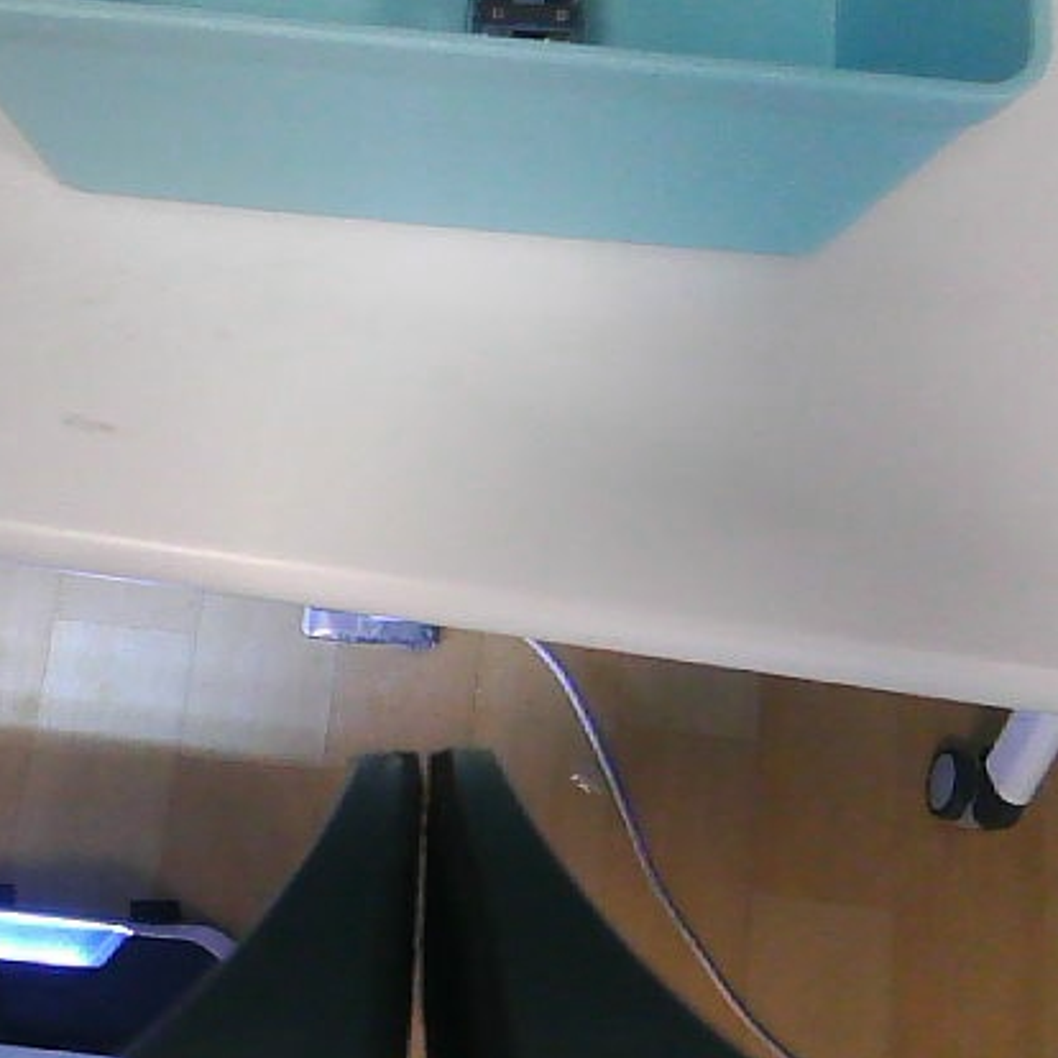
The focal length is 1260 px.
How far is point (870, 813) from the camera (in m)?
1.10
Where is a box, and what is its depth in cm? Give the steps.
Location: (453, 111)
Edges: (1, 104), (1000, 104)
Size in the image = 1000 - 1 = 999 px
Real size: about 21.7 cm
Depth = focal length * real size / size in the image = 1260 * 21.7 / 999 = 27.4 cm
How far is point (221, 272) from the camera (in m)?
0.35
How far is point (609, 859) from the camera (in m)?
1.08
